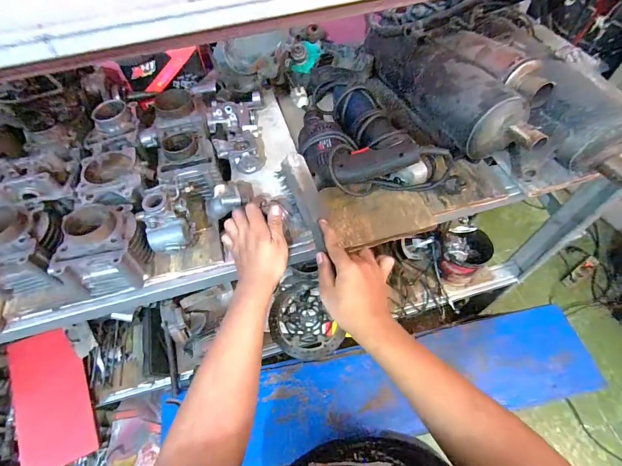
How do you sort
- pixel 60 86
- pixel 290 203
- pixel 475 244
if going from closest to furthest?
pixel 290 203 < pixel 60 86 < pixel 475 244

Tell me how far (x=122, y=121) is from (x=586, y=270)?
75.58 inches

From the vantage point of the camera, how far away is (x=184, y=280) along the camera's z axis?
0.530 metres

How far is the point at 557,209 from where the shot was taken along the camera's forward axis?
0.905m

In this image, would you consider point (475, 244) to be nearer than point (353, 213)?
No

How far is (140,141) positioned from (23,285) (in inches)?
11.85

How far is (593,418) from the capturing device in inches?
48.66

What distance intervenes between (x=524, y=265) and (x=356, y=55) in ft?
2.765

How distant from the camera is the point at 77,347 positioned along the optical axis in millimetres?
894

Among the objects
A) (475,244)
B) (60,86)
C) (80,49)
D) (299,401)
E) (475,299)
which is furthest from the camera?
(475,299)

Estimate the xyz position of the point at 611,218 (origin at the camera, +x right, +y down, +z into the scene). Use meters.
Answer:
(1.541, -0.075, 1.653)

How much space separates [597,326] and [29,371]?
2099mm

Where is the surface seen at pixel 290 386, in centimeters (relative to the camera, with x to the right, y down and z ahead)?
(-6.1, 45.6, 96.0)

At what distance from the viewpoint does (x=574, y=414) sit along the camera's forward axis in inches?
48.79

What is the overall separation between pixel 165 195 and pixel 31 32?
31.5cm

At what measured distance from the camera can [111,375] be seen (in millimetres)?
941

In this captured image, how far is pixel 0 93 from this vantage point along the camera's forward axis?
0.526 metres

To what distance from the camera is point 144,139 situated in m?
0.610

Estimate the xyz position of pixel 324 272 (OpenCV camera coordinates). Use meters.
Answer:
(0.019, 0.054, 0.441)

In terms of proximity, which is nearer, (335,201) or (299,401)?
(335,201)

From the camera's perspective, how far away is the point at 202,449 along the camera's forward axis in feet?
1.097

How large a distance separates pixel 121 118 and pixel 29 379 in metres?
0.753

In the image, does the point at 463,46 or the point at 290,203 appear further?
the point at 463,46
